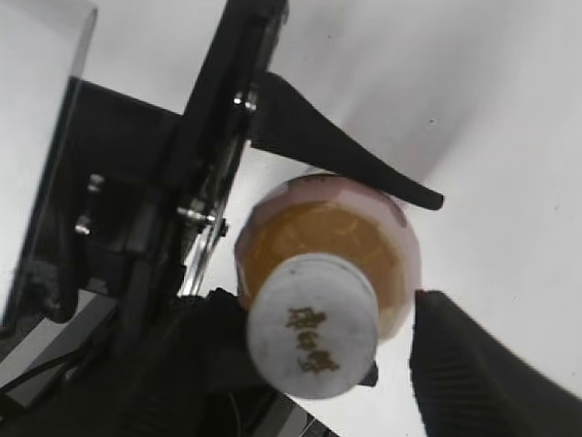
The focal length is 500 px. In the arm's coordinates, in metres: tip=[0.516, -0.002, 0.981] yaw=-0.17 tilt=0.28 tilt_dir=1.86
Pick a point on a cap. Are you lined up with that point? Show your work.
Cap: pixel (313, 325)
Where the gripper would land: (310, 332)
Gap right in the picture ≈ 0.001 m
Gap up in the picture ≈ 0.004 m
Picture right, in the arm's axes = (cos(yaw), sin(yaw)) = (cos(-0.17), sin(-0.17)) = (0.986, -0.169)
Picture up, in the arm's axes = (-sin(yaw), cos(yaw)) = (0.169, 0.986)
Move = gap right · picture right + gap up · picture up = 0.001 · (0.986, -0.169) + 0.004 · (0.169, 0.986) = (0.002, 0.004) m
New position = tip + move = (0.516, -0.002) + (0.002, 0.004) = (0.518, 0.002) m
Length of the move = √(0.002² + 0.004²) = 0.004 m
Lined up (within 0.02 m)? 0.004 < 0.02, so yes
